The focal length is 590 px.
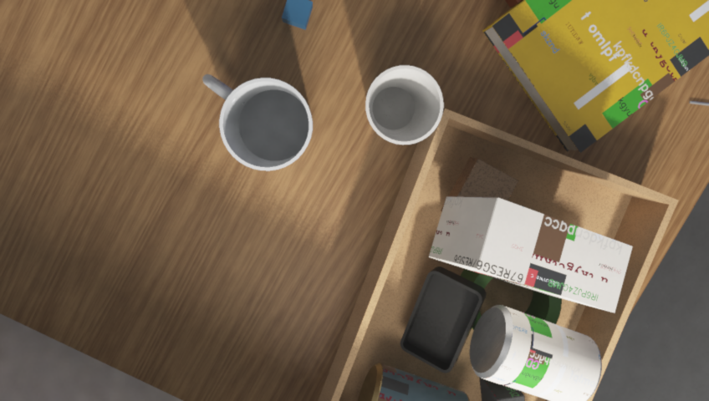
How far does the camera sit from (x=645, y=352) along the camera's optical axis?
3.265 feet

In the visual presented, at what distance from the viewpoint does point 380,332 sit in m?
0.675

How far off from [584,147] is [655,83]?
0.100m

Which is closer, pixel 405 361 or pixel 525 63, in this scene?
pixel 525 63

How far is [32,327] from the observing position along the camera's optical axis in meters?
0.652

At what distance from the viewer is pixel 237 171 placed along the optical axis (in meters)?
0.646

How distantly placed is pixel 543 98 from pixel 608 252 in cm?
18.1

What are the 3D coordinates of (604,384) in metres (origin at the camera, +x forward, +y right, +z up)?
(1.049, 0.444, -0.327)

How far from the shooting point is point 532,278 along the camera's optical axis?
51.0cm

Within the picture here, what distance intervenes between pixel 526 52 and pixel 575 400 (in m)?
0.354

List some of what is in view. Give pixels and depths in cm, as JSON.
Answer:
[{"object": "block", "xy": [297, 12], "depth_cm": 60.6}, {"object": "box", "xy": [531, 251], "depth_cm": 51.0}, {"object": "tray", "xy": [442, 318], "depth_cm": 63.9}, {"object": "cup", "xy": [404, 104], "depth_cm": 64.5}]

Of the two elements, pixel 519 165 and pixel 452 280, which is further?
pixel 519 165

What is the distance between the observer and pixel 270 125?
63.8cm

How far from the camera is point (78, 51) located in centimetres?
62.0

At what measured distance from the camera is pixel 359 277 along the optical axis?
66.9 centimetres

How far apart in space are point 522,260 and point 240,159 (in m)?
0.263

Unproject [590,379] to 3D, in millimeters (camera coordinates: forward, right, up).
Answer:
(571, 228, -173)
